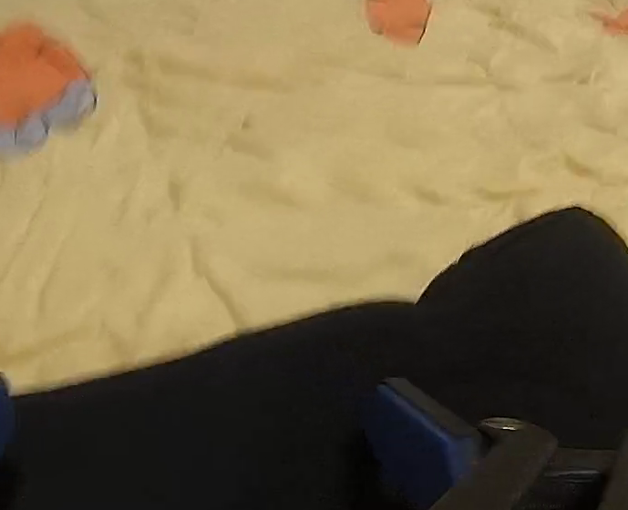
Operator: Which one is closer up, point [581, 497] or point [255, 115]?
Robot: point [581, 497]
Operator: Between point [625, 456] and point [17, 77], which is further from where the shot was taken?
Robot: point [17, 77]
Operator: For this image, determine the depth of point [110, 201].
Robot: 30.8 centimetres
Operator: Which one is closer to the lens, point [352, 40] or point [290, 203], in this image?
Robot: point [290, 203]
Operator: Distance, point [255, 115] to point [352, 40]?
Robot: 10.6 centimetres
Operator: Based on this photo, what's the distance between point [110, 201] and point [581, 497]?
Robot: 26.0 centimetres
